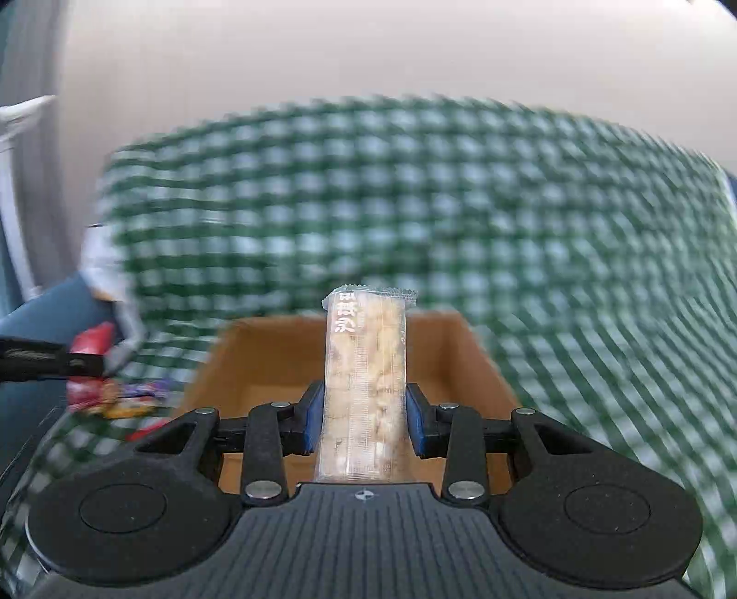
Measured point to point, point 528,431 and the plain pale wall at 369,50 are 80.0 cm apart.
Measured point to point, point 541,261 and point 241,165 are 59.8 cm apart.
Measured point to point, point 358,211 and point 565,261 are 41.0 cm apart.
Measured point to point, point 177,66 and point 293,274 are 63.9 cm apart.
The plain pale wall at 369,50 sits 60.7 cm from the camera.
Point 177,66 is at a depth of 60.4 cm.
